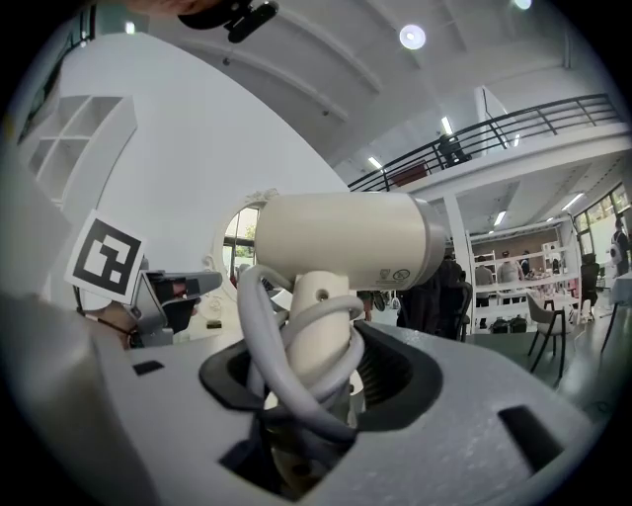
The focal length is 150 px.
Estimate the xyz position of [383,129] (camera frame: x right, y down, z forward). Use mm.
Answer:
(1903, -3478, 3422)

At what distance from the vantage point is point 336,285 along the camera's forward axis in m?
0.095

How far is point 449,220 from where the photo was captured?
6.616ft

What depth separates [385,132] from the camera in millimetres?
3463

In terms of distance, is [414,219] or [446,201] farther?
[446,201]

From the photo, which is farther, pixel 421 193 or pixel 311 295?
pixel 421 193

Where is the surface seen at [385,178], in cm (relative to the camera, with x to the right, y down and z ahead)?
(162.6, -172.1, 320.6)

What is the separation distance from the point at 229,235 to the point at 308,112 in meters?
4.663

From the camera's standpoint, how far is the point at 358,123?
348.6 cm

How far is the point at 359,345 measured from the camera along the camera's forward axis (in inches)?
3.05

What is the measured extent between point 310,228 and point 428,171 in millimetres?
3740

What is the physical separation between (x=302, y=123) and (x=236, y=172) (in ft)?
14.557

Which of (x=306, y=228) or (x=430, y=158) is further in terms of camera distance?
(x=430, y=158)

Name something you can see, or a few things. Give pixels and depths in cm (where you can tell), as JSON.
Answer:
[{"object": "dryer", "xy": [341, 243], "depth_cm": 9.4}, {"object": "cord", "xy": [258, 331]}]

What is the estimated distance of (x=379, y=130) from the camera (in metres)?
3.479

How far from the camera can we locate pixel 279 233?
0.316ft

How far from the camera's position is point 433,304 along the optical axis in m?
0.715

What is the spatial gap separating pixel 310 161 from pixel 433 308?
1.450 meters
